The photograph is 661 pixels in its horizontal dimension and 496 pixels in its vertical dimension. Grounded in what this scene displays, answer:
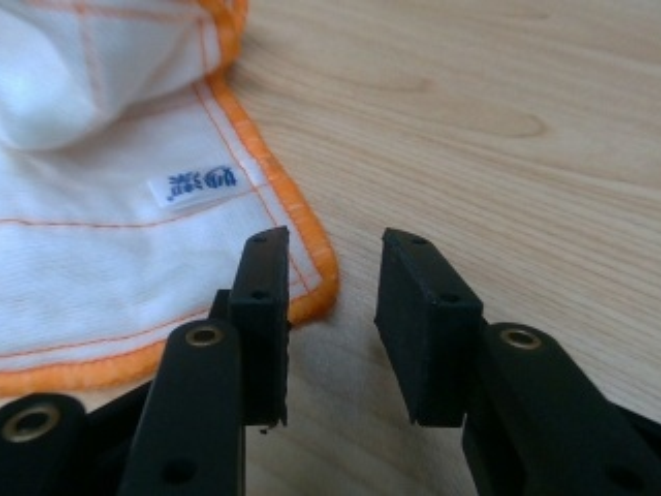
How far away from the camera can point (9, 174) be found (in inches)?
4.62

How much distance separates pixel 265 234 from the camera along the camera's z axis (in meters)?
0.097

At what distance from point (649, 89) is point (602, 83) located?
1.5 cm

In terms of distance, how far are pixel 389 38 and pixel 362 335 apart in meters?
0.125

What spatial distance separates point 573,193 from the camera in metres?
0.142

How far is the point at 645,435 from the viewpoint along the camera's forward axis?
0.065 metres

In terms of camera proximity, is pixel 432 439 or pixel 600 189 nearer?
pixel 432 439

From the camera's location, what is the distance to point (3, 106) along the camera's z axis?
0.110 m

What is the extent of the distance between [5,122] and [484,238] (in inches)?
5.34

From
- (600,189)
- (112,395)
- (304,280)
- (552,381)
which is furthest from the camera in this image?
(600,189)

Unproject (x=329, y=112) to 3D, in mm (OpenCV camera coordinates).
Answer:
(-1, -48, 159)

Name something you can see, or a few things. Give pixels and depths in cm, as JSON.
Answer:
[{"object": "cloth", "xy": [58, 207], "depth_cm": 11.8}, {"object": "small printed label", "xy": [199, 182], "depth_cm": 13.4}]

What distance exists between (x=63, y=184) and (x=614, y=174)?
0.166 meters

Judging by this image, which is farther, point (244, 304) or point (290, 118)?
point (290, 118)

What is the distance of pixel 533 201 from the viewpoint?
140mm

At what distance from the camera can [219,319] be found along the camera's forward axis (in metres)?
0.079

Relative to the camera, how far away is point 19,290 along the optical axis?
108 millimetres

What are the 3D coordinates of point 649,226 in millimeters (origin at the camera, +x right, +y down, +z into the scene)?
(91, -6, 136)
